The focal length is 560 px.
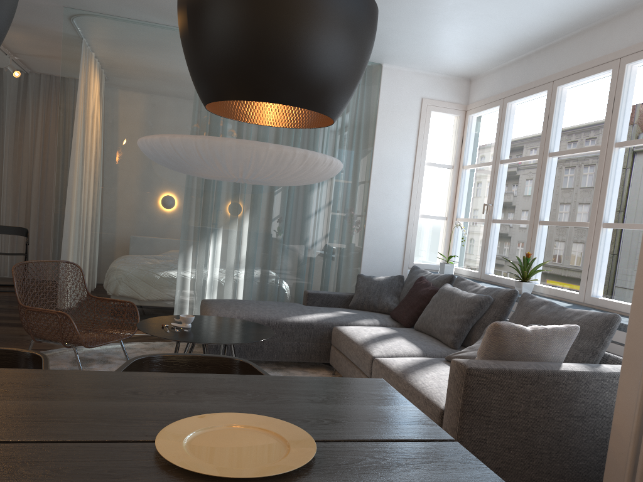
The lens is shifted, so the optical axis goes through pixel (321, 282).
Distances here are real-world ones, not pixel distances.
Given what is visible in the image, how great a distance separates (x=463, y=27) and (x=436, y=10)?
0.39 metres

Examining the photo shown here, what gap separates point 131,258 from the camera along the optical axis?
506 centimetres

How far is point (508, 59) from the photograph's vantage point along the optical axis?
4.89 meters

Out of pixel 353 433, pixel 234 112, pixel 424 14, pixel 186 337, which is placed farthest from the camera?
pixel 424 14

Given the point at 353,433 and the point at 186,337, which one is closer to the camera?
the point at 353,433

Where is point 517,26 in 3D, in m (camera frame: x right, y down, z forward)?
(1.46, -1.91, 4.13)

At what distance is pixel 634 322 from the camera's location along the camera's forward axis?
2.23m

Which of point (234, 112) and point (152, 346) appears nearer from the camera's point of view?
point (234, 112)

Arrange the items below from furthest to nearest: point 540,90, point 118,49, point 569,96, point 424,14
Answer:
1. point 569,96
2. point 118,49
3. point 540,90
4. point 424,14

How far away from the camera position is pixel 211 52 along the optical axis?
1.02m

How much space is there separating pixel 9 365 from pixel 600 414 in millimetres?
2470

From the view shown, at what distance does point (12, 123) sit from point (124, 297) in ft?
12.8

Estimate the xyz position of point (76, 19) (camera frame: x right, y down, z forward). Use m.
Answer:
(-2.08, -2.24, 4.71)

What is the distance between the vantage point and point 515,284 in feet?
14.0

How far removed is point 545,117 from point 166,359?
370 centimetres

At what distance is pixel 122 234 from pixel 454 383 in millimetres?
3611

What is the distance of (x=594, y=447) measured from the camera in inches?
102

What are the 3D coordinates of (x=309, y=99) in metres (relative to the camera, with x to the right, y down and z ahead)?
(-0.02, -0.35, 1.06)

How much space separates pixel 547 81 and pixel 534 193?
881 millimetres

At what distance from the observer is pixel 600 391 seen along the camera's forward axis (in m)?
2.55

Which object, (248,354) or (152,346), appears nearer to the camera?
(248,354)

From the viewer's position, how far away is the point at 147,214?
505 cm

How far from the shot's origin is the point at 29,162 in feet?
24.3
